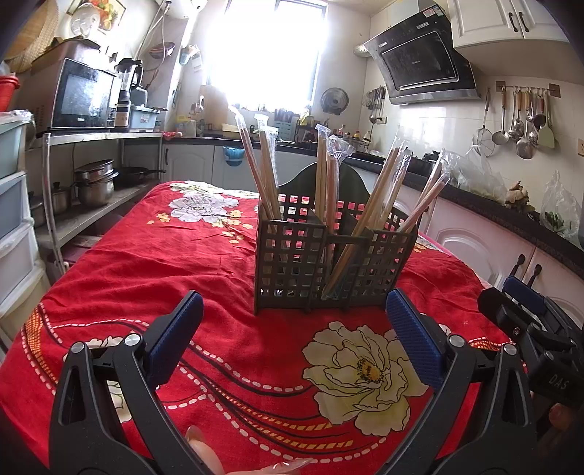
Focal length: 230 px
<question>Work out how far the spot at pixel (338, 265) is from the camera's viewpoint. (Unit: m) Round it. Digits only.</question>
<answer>0.23</answer>
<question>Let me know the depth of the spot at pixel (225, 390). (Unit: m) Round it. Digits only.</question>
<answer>0.14</answer>
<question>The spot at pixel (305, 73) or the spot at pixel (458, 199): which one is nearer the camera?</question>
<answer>spot at pixel (458, 199)</answer>
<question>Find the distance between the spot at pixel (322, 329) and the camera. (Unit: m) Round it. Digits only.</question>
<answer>0.22</answer>
